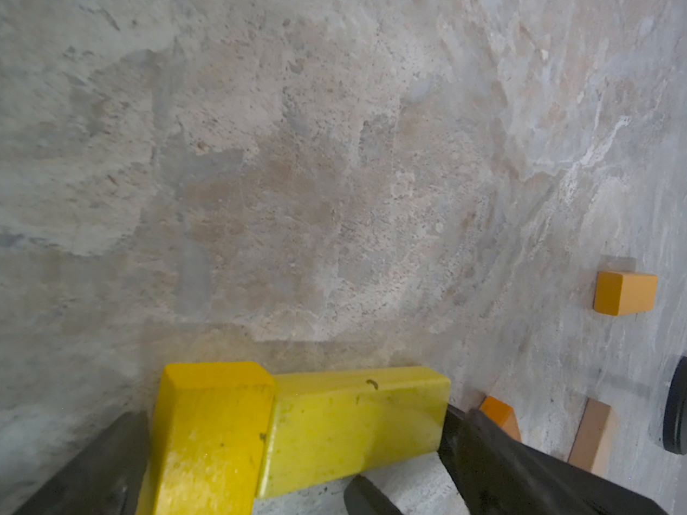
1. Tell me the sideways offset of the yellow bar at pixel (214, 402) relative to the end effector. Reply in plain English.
0.9 in left, roughly.
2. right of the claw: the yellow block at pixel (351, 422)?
yes
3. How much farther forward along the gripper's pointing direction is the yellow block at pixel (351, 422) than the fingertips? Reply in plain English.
I'd say 0.6 in.
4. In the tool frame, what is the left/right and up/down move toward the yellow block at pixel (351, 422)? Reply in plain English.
The gripper should go 0.6 in right and 0.9 in down.
